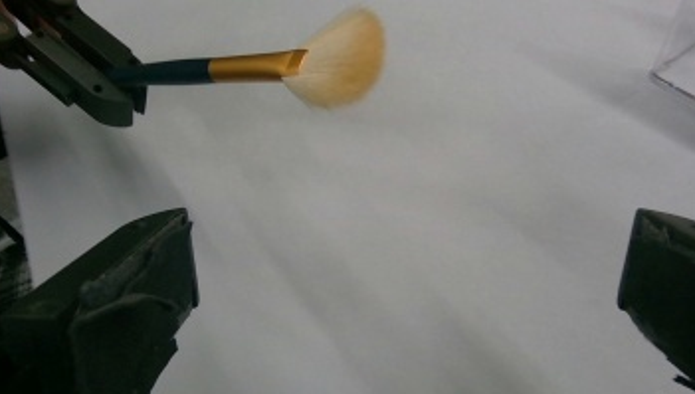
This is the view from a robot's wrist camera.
Is the surface at column 54, row 299 nearer the camera than the gold ferrule @ column 252, row 64 is? Answer: yes
How far does the camera sit from the surface at column 60, row 60 in inches? Round it. Just the number. Answer: 6
Depth reading at the surface at column 690, row 131 in inches? Round it. Just the number. Answer: 7
camera to the surface at column 527, row 204 distance pls
Report lengths in inches. Round it. Just the number. Answer: 7
Need depth of the surface at column 139, row 214 from the camera. Report lengths in inches. Round it. Just the number. Answer: 9
Quick one: depth of the surface at column 579, row 32 in inches? Round it. Just the number. Answer: 9
